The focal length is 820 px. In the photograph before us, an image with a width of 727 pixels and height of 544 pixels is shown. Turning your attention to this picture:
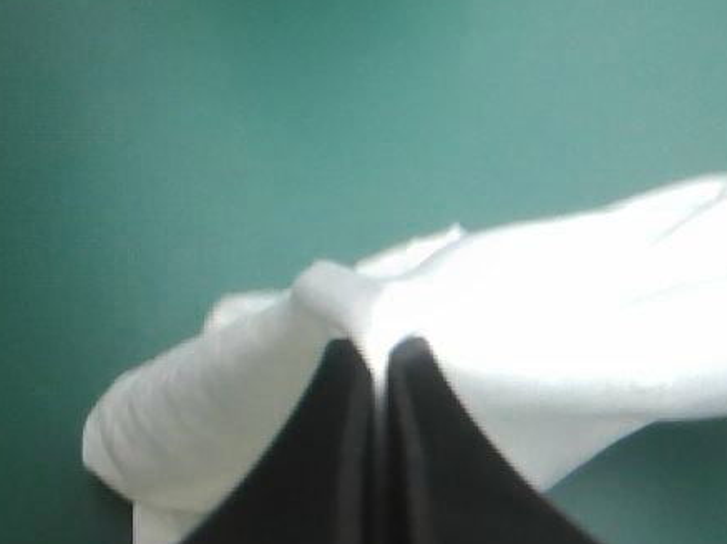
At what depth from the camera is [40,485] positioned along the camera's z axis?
33.2 cm

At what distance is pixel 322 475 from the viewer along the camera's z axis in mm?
84

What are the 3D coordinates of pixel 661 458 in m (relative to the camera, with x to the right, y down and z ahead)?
(0.132, 0.082, 0.377)

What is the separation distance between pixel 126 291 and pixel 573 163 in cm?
23.6

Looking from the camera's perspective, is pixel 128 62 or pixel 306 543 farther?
pixel 128 62

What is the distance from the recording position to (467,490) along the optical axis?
0.08 meters

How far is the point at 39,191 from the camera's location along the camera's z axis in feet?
1.24

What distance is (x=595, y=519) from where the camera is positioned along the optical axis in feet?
1.19

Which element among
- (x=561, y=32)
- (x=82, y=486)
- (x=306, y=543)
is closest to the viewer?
(x=306, y=543)

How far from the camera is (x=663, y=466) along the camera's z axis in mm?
376

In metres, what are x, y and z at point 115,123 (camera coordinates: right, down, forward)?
(-0.122, -0.073, 0.399)

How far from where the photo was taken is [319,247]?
15.38 inches

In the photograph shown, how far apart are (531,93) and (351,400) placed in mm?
381

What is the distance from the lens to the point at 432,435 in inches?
3.56

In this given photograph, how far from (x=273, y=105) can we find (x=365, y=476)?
34.5 centimetres

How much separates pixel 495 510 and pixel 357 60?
387 mm

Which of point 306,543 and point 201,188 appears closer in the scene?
point 306,543

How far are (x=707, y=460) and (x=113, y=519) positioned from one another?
25.5 cm

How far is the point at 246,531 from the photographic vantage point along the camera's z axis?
0.244 feet

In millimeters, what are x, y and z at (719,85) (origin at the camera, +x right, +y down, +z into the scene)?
(209, -110, 473)

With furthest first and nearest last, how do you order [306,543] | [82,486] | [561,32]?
[561,32] > [82,486] > [306,543]

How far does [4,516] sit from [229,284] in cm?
12.4

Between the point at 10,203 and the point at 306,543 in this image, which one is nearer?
the point at 306,543
